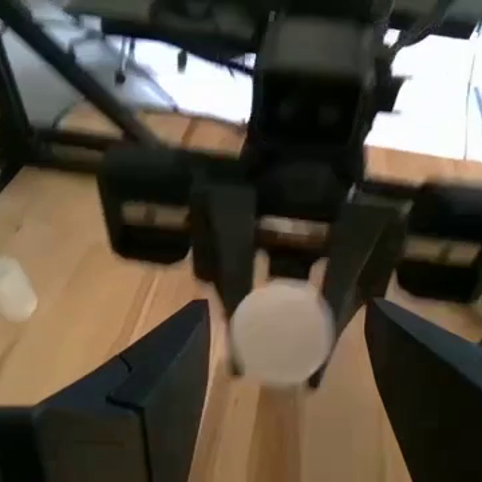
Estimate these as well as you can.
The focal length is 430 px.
Question: Side offset from my fingertips to the white cap at (11, 293)?
Answer: Left: 23.1 centimeters.

Question: How far from the camera would you say the white cap at (11, 293) is?
Answer: 39.1 centimeters.

